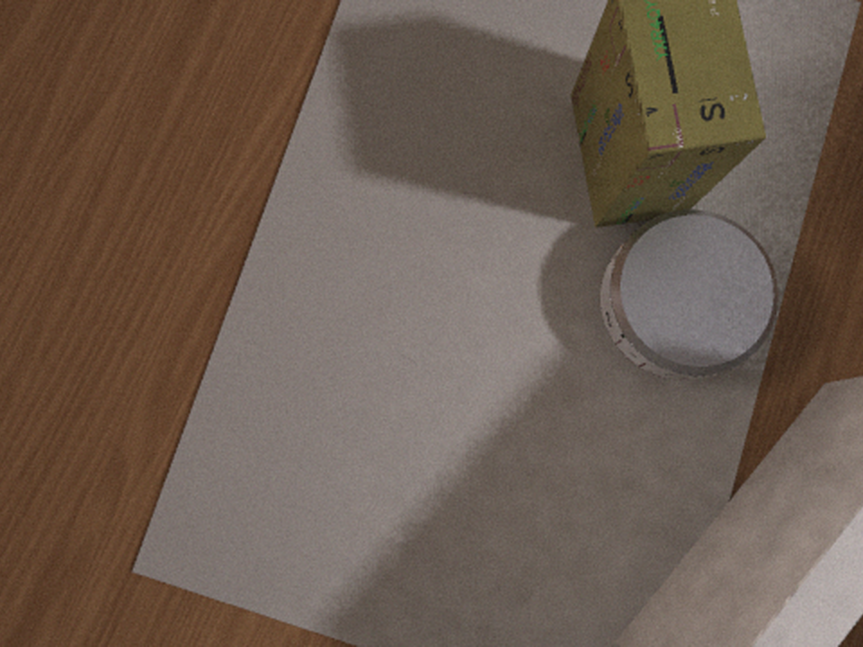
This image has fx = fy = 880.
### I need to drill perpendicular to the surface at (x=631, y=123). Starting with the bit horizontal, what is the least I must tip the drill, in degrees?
approximately 0°

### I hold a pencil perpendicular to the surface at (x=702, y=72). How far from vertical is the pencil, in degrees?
approximately 0°

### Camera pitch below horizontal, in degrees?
approximately 81°

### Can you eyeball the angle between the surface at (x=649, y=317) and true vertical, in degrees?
approximately 90°

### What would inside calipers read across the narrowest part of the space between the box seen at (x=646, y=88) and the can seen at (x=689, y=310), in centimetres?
approximately 0.4 cm

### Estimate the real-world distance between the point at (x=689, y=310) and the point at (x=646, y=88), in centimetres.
approximately 12.2 cm

